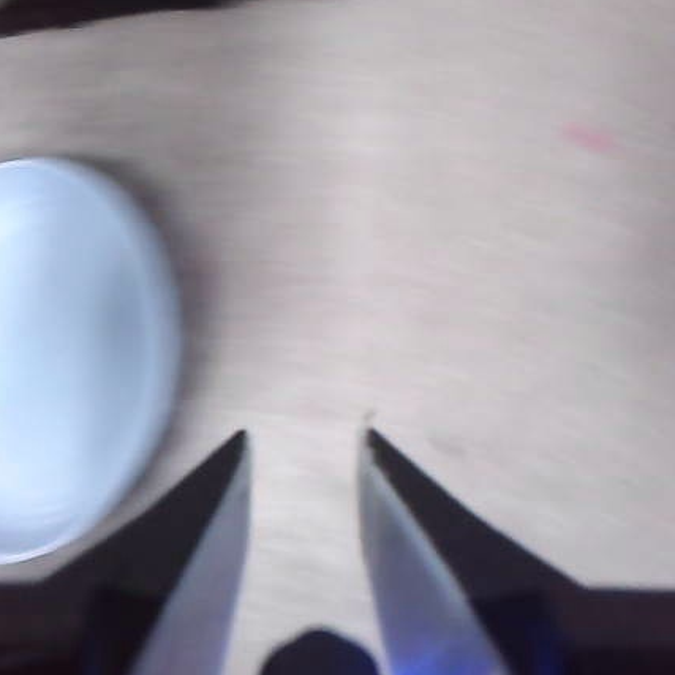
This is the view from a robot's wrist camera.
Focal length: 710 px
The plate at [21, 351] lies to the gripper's left.
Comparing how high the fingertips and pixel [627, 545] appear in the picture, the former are higher.
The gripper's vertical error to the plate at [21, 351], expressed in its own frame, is 0.087 meters down.
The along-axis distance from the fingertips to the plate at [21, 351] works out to 0.232 meters.
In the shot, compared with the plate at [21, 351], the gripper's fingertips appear lower.
